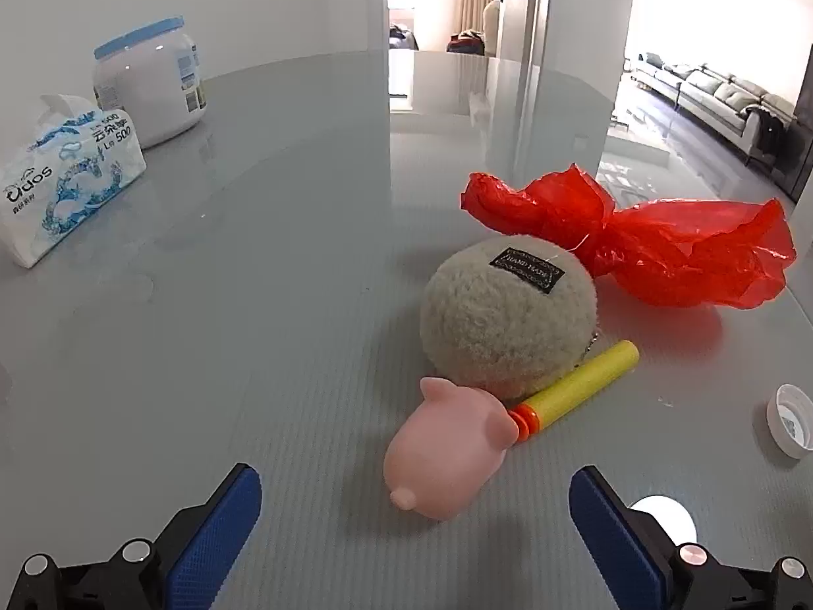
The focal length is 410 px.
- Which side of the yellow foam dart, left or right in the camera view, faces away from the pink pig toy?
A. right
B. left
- A.
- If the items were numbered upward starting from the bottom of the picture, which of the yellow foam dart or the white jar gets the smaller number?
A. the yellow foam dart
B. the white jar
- A.
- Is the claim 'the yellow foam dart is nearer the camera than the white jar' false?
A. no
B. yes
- A.
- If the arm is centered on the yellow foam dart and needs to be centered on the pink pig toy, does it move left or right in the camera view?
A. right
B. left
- B.
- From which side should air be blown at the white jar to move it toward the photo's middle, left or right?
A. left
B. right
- A.
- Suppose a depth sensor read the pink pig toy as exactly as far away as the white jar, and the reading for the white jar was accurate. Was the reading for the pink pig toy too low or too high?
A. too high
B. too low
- A.
